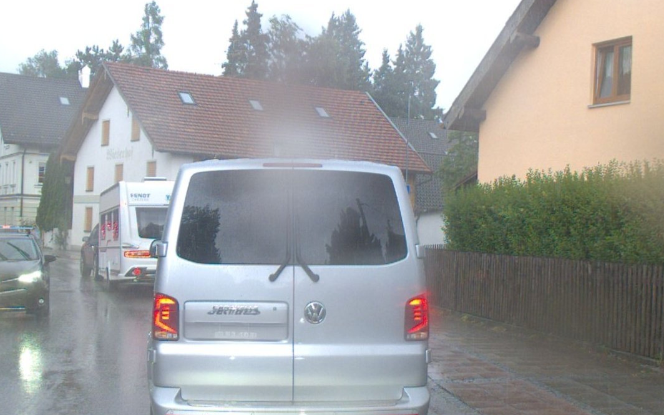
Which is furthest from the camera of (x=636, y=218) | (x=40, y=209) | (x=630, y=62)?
(x=40, y=209)

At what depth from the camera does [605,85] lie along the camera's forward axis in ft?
67.7

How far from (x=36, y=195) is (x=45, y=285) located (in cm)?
5404

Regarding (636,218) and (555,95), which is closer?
(636,218)

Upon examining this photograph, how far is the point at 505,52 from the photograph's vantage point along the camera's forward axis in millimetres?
22101

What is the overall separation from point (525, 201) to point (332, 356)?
9.60 meters

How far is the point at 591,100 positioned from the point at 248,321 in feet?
51.3

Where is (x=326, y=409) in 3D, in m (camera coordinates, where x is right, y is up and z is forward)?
(-0.04, -1.17, 6.10)

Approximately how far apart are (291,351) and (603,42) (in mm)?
15695

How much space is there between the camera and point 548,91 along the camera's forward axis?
21613mm

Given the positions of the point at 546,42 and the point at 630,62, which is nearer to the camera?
the point at 630,62

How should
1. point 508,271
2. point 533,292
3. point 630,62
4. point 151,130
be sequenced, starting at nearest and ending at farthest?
point 533,292, point 508,271, point 630,62, point 151,130

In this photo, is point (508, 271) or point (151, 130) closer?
point (508, 271)

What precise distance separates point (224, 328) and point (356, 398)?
917 mm

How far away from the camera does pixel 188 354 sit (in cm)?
619

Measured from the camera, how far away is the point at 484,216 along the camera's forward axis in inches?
666

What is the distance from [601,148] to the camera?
20.2m

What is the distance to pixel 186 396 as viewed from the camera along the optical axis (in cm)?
607

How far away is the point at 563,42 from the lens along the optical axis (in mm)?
21240

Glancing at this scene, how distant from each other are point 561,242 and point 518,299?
136cm

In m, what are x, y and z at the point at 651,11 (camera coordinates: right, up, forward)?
(5.94, 3.48, 19.17)

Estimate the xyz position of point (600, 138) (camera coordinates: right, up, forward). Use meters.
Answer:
(5.28, 1.29, 20.23)

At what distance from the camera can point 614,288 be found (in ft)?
40.6
